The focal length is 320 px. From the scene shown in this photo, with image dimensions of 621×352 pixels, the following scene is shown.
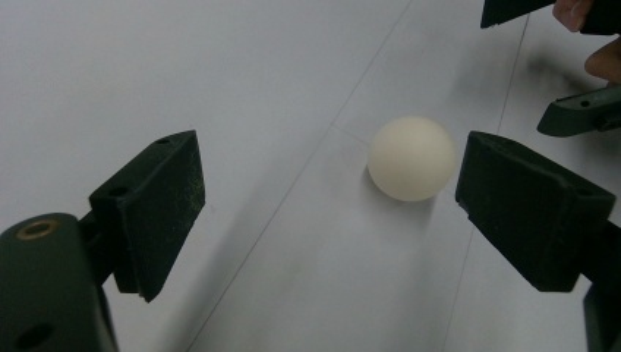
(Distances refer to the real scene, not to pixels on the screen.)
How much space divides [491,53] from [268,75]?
17.8 centimetres

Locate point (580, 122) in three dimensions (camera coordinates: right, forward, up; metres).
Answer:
(0.124, 0.145, 0.025)

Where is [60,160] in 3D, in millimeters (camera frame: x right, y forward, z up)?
(-108, 136, 7)

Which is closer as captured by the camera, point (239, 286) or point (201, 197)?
point (201, 197)

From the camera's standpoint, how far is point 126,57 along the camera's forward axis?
6.62 inches

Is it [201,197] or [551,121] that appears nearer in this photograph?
[201,197]

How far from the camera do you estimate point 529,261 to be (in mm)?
75

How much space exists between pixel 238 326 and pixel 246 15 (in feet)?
0.594

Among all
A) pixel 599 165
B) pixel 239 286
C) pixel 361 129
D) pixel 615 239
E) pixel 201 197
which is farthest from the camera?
pixel 599 165

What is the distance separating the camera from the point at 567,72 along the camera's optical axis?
0.252m

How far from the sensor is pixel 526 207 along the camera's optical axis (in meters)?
0.075

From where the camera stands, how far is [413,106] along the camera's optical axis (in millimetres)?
198

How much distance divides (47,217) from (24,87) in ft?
0.405

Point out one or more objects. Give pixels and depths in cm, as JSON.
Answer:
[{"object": "ball", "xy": [413, 157], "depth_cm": 13.4}]

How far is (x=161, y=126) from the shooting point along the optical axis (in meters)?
0.154

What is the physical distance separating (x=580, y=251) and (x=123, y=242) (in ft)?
0.324

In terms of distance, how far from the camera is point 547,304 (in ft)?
0.509

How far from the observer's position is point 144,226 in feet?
0.231
